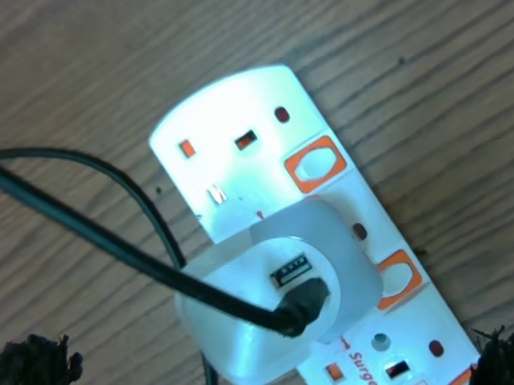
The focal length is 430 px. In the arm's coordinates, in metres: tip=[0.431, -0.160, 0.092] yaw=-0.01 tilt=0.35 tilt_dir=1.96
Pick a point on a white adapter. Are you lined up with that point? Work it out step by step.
White adapter: pixel (287, 209)
Going straight down, the gripper lands at: (281, 336)
Offset right in the image ≈ -0.003 m
Offset up in the image ≈ 0.028 m
Image right, in the arm's axes = (cos(yaw), sin(yaw)) = (cos(-0.01), sin(-0.01)) = (1.000, -0.010)
Image up, in the arm's axes = (-sin(yaw), cos(yaw)) = (0.010, 1.000)
Move = offset right · image right + offset up · image up = -0.003 · (1.000, -0.010) + 0.028 · (0.010, 1.000) = (-0.003, 0.028) m
New position = tip + move = (0.431, -0.160) + (-0.003, 0.028) = (0.428, -0.132) m
Distance to move = √((-0.003)² + 0.028²) = 0.028 m
Lined up (within 0.02 m)? 0.028 ≥ 0.02, so no
